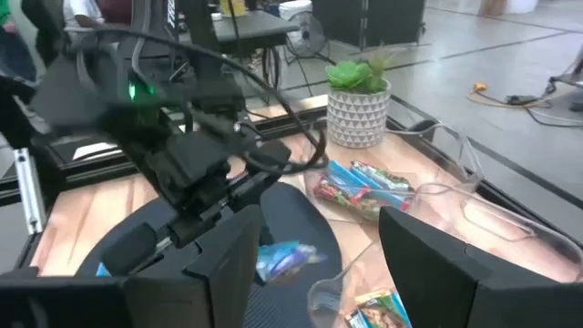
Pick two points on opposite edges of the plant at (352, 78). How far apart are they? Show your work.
True size ≈ 11.3 cm
Edges: (330, 85), (383, 69)
Size in the image = √((383 - 330)² + (85 - 69)²) = 55 px
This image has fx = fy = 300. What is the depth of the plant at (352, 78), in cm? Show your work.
Distance from the camera = focal length · true size / size in the image = 300 · 11.3 / 55 = 61.6 cm
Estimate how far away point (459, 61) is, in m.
3.821
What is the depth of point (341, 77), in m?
0.595
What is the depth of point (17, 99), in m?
0.481
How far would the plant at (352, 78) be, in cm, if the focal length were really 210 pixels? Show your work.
Distance from the camera = focal length · true size / size in the image = 210 · 11.3 / 55 = 43.1 cm
